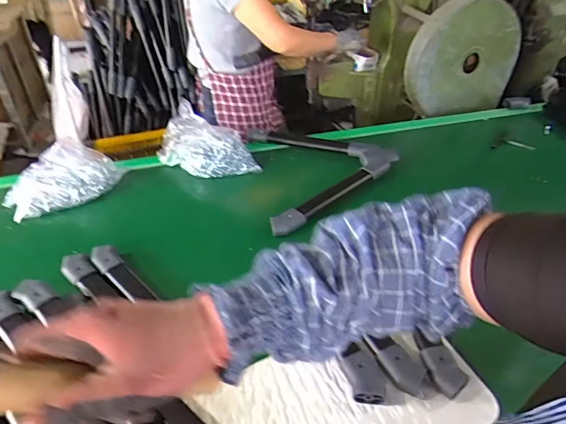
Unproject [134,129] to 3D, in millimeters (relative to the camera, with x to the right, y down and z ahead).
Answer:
(-640, -356, 1907)

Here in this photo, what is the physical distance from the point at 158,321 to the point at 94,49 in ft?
6.007

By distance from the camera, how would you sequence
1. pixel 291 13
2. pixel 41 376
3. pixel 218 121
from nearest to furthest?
pixel 41 376
pixel 218 121
pixel 291 13

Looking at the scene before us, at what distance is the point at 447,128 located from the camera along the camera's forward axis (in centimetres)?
141.0

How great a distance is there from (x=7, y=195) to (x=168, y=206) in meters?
0.397

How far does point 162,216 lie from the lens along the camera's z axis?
1226 mm

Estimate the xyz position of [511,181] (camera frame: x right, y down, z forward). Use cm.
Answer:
(71.0, -9.5, 137.5)

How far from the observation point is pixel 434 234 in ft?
1.199

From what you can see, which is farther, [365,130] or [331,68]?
[331,68]

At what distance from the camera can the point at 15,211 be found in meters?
1.085

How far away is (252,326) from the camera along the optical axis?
12.10 inches

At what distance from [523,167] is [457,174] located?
0.197m

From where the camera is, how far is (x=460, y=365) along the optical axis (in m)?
0.704

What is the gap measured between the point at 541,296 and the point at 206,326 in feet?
0.788

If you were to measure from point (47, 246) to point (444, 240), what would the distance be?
106.6 centimetres

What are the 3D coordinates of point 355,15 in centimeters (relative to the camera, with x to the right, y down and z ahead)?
(34.8, -93.9, 211.1)

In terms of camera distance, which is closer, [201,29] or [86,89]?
[201,29]

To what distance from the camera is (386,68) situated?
154.6 centimetres

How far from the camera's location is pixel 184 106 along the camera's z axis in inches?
48.49

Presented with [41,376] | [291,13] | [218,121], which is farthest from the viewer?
[291,13]

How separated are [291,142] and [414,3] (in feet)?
2.257

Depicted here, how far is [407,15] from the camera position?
1.524 metres
